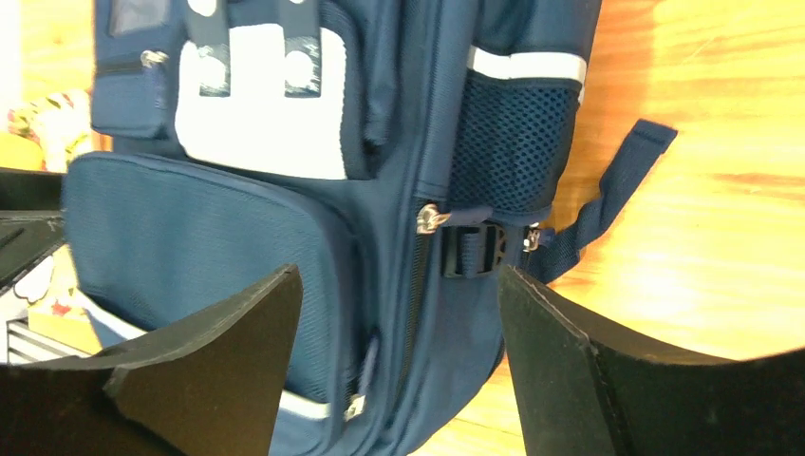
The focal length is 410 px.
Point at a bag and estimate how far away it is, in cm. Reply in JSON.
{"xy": [339, 130], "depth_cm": 16.9}
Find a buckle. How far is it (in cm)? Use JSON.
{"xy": [474, 254], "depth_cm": 18.9}
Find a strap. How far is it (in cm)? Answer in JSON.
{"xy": [549, 261], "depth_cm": 27.1}
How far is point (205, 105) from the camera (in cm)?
20.4
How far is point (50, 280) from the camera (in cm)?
49.6
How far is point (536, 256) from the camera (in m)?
0.27
